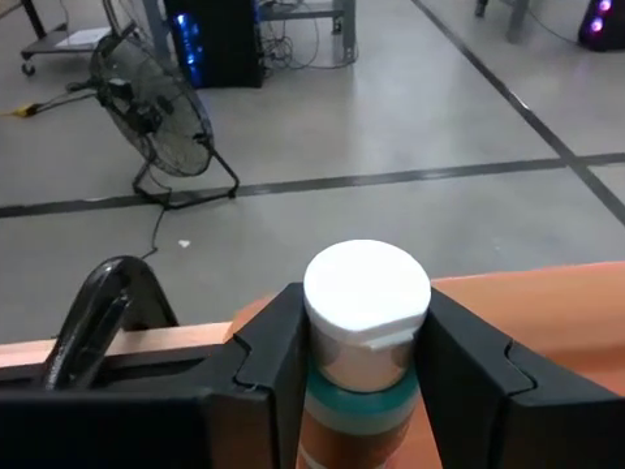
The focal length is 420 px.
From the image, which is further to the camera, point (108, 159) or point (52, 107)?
point (52, 107)

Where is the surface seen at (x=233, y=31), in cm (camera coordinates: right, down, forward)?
(-42.5, -109.5, 228.9)

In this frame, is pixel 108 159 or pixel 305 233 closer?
pixel 305 233

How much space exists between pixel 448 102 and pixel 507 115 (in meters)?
0.309

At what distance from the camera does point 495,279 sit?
0.148 meters

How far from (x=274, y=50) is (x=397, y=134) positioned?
1.111 m

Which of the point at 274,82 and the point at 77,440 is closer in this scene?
the point at 77,440

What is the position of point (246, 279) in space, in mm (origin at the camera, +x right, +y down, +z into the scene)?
(-214, 147, 1383)

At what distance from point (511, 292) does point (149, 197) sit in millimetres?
1722

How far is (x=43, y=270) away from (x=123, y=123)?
59.5cm

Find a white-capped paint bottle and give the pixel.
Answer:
(365, 293)

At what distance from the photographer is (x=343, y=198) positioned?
5.497 ft

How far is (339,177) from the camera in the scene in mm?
1776

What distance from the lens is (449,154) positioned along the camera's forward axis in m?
1.877

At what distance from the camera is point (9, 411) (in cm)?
3.5

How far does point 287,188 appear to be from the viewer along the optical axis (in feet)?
5.717

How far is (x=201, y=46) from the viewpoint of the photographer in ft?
7.692

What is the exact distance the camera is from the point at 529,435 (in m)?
0.055
